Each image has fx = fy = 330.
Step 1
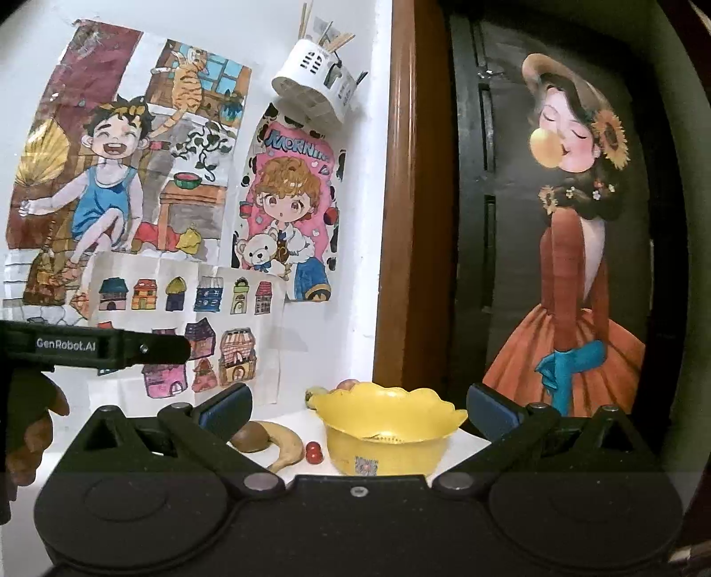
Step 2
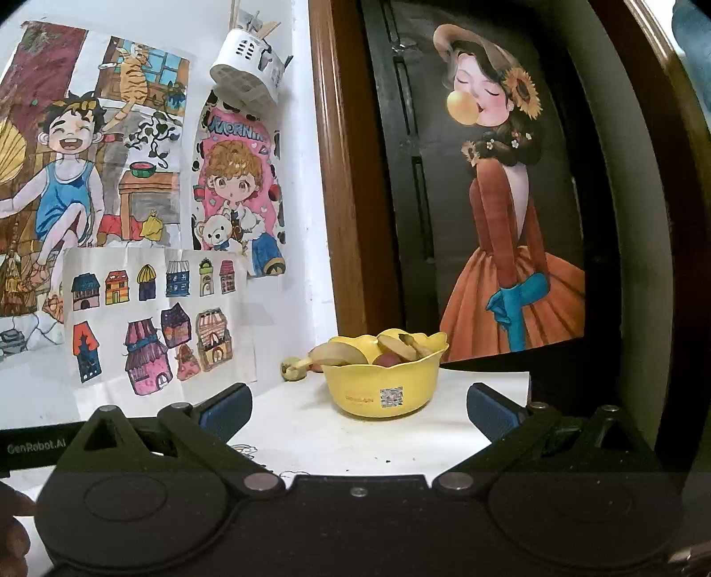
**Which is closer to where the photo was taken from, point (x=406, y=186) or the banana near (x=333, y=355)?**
The banana near (x=333, y=355).

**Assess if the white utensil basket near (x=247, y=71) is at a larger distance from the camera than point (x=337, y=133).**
No.

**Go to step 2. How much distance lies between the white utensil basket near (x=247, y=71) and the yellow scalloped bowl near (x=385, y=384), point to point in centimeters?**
63.5 cm.

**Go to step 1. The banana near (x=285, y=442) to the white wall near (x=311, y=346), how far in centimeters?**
26.3 cm.

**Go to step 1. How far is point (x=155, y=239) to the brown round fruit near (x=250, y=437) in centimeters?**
34.0 cm.

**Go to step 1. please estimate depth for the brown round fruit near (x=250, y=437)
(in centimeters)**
46.8 cm.

